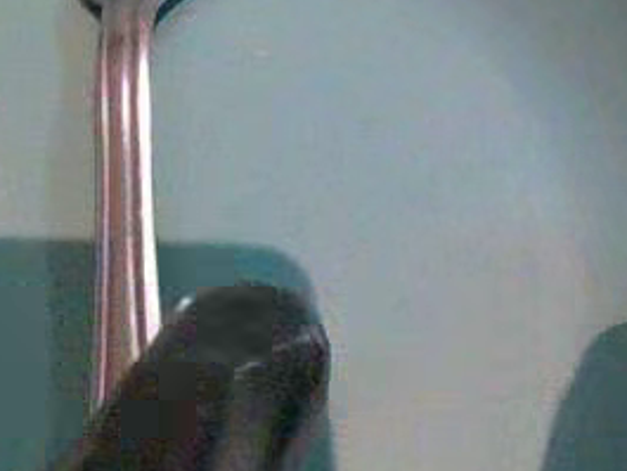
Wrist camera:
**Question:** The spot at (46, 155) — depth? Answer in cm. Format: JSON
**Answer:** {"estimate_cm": 12.6}

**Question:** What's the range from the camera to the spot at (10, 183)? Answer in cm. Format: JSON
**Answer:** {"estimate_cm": 12.5}

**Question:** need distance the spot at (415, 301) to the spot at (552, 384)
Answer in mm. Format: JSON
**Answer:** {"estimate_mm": 19}

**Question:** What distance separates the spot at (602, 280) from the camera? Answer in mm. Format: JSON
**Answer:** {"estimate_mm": 112}

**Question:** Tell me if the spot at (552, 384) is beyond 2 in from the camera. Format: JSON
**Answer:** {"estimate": true}

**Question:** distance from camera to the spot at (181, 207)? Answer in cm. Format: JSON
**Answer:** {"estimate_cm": 12.0}

